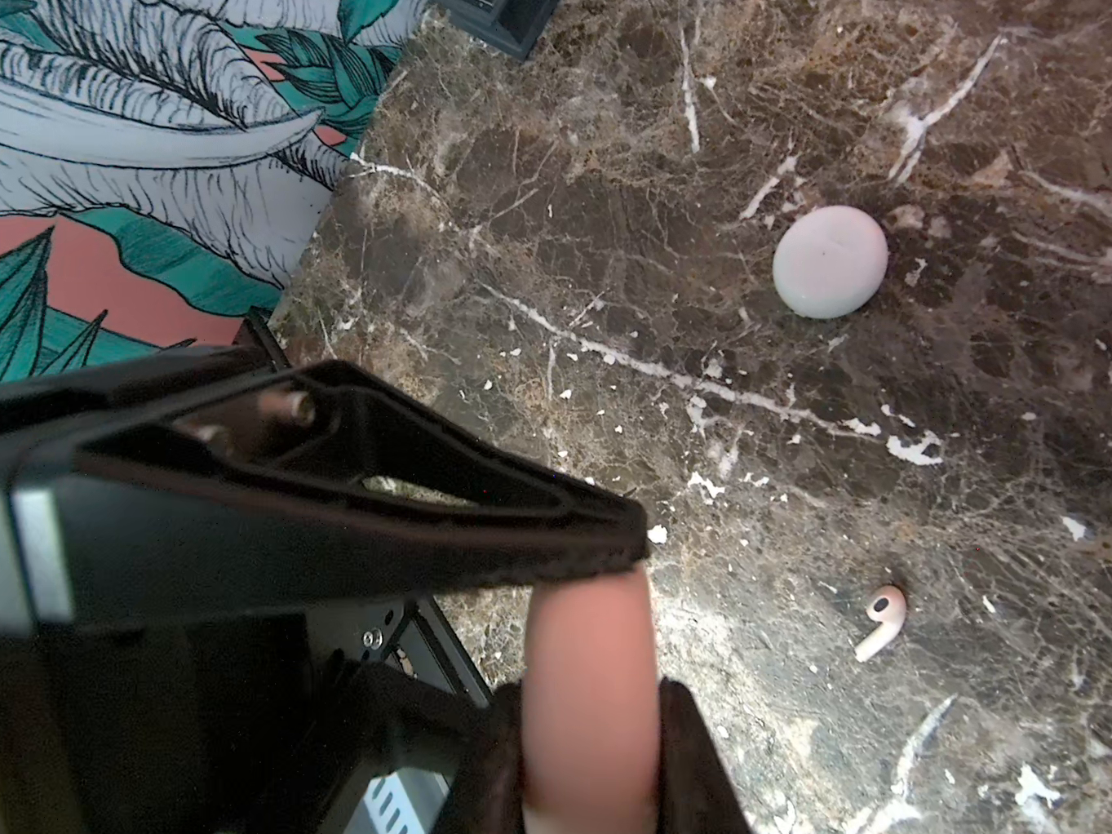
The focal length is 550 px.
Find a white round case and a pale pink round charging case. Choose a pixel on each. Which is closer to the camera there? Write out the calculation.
White round case: pixel (831, 260), depth ≈ 25.1 cm
Pale pink round charging case: pixel (591, 705), depth ≈ 7.5 cm
Depths: 7.5 < 25.1
Answer: pale pink round charging case
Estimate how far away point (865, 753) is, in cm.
22.7
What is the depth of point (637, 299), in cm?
33.0
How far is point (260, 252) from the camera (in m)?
0.595
